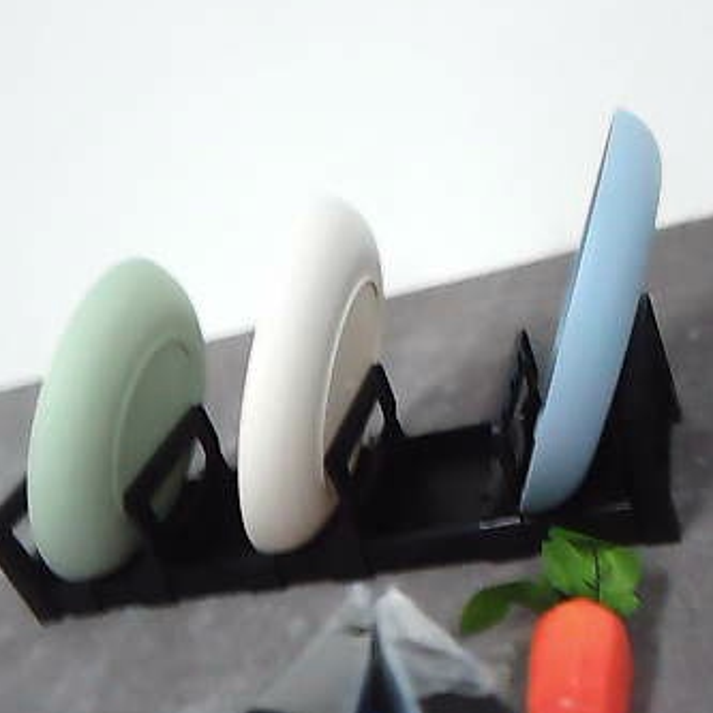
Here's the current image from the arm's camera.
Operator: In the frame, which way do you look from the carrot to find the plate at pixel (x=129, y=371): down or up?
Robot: up
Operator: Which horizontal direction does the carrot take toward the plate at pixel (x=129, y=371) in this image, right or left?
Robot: left
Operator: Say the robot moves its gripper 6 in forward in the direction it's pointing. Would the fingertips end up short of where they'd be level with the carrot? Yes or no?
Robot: Yes.
